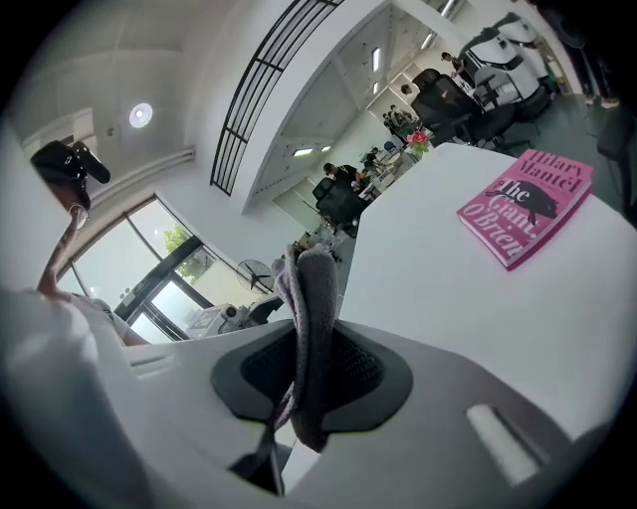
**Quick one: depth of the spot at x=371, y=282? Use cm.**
39.4 centimetres

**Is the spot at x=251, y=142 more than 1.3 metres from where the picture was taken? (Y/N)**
Y

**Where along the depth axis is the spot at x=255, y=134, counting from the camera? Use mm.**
2344 millimetres

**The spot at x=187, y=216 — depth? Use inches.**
108.4 inches

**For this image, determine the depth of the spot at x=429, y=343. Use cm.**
17.0 centimetres

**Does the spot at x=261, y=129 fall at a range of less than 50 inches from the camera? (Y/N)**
N

